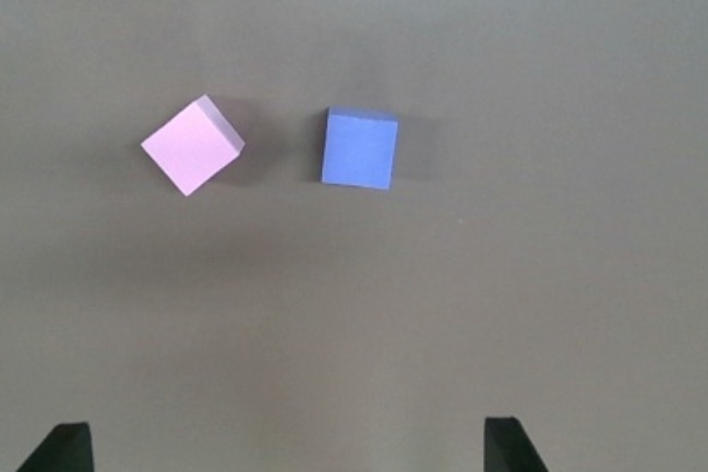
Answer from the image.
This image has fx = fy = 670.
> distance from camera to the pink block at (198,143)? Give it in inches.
around 22.2 in
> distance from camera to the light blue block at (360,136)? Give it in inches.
around 22.3 in
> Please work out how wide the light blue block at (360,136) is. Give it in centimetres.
around 5.7 cm
